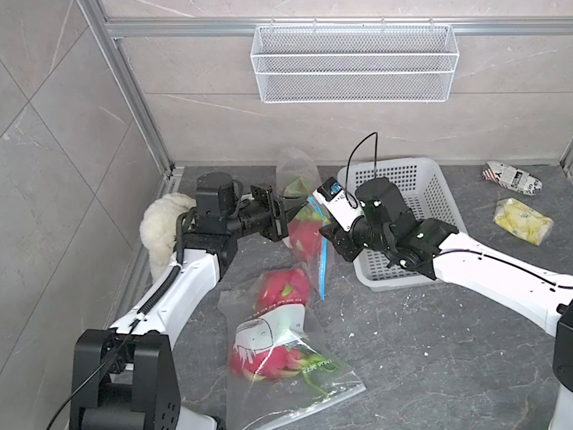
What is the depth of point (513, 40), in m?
0.980
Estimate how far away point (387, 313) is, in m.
0.940
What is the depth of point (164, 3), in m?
0.909
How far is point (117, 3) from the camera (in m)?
0.909
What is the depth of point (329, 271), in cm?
91.6
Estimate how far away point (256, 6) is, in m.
0.914
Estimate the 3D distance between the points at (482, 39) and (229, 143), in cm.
72.2
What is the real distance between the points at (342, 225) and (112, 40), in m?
0.685
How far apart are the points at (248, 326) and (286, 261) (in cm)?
24.0
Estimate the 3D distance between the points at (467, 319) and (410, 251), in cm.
40.7
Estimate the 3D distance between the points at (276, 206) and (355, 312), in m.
0.337
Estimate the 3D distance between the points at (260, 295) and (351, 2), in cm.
65.2
